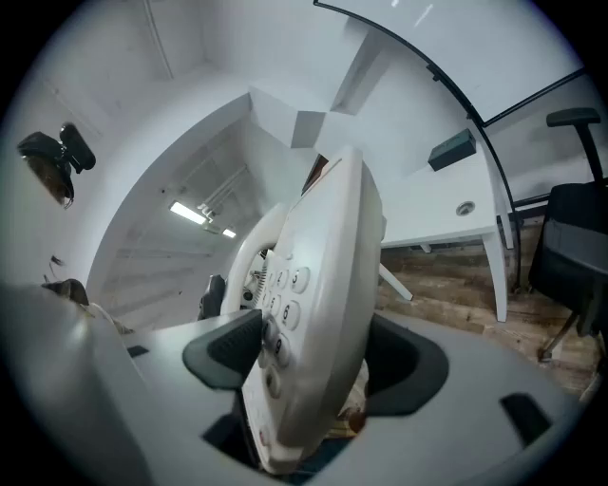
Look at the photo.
[request] does the telephone at (319, 286) exceed 0.15 m in distance from the camera
Reply YES or NO.
[reply] NO
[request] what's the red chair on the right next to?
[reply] The chair is black, not red; it's by the white desk.
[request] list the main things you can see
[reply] Keypad phone, gripper fingers, white desk, dark box, black chair, ceiling lights
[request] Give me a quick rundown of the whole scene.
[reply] A gripper with dark fingertips is holding an off-white object with a number keypad in a room with white walls. Behind it on the right are a white desk with a dark box on top and a black chair on a wood-look floor. A ceiling light is lit on the left side of the view.
[request] is point (235, 178) closer than 2 m to the camera
Reply YES or NO.
[reply] NO
